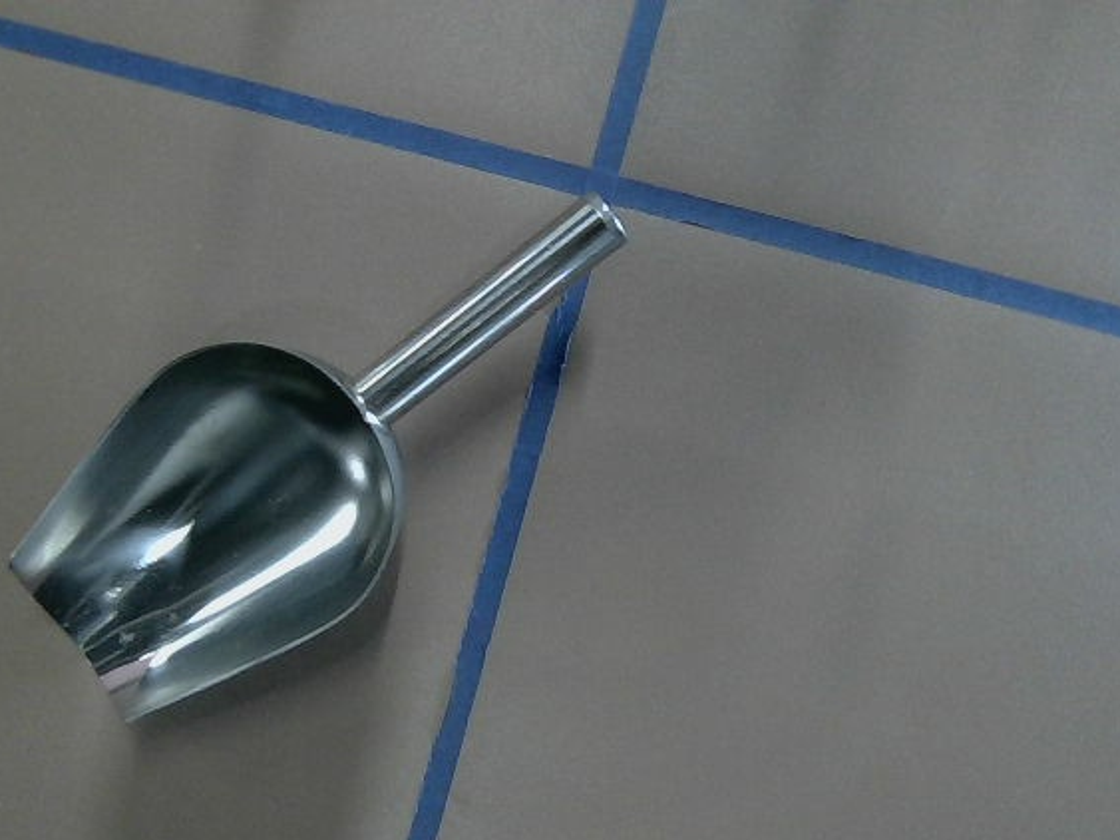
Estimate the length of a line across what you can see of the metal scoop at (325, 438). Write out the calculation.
Physical size ≈ 23.0 cm
Endpoints: (70, 635), (614, 217)
Size in the image = √((614 - 70)² + (635 - 217)²) = 686 px
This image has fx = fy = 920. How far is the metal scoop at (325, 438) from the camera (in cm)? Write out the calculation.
Distance = focal length · physical size / size in the image = 920 · 23.0 / 686 = 30.8 cm
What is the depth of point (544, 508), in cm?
32.6
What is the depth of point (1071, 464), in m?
0.319
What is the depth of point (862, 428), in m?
0.321
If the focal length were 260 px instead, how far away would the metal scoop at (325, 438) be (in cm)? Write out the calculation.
Distance = focal length · physical size / size in the image = 260 · 23.0 / 686 = 8.7 cm
